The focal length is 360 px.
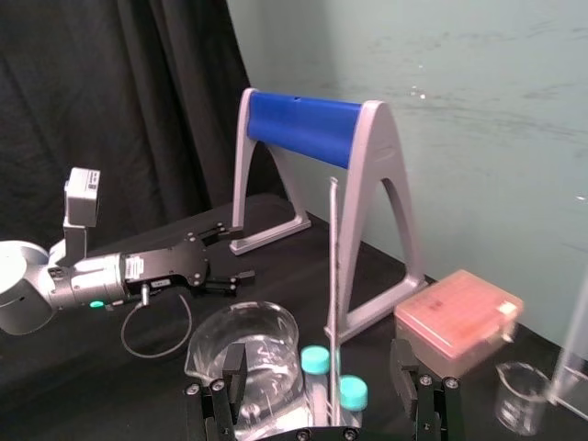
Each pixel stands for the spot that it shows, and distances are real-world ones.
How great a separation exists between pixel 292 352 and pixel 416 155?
629mm

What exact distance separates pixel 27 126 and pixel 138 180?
351mm

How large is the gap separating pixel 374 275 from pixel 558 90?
393 millimetres

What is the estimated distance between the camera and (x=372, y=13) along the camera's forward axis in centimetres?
78.4

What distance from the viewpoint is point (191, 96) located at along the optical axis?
927mm

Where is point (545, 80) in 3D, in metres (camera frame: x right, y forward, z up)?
(0.381, 0.551, 0.225)

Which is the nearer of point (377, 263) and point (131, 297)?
point (131, 297)

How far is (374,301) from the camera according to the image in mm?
482

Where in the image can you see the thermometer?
(334, 266)

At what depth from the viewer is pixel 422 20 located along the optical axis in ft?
2.265

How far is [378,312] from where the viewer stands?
0.466 metres

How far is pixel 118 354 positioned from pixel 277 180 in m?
0.858

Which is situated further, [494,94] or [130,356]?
[494,94]

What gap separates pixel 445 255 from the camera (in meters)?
0.852

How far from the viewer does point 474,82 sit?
645mm

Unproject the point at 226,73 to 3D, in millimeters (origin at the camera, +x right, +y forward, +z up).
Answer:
(-199, 1007, 429)

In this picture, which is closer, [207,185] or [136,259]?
[136,259]

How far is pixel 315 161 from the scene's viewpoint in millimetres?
1230
